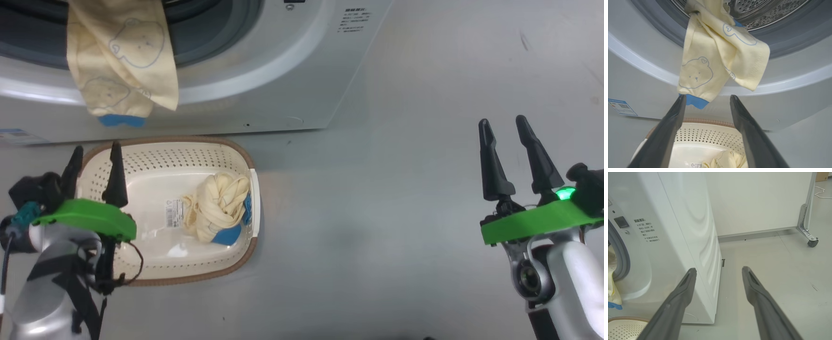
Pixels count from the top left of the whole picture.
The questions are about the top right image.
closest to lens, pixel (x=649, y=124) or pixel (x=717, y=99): Pixel (x=717, y=99)
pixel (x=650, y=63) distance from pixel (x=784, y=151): 20 inches
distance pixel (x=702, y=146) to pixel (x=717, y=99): 8 inches
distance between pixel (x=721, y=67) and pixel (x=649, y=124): 13 inches
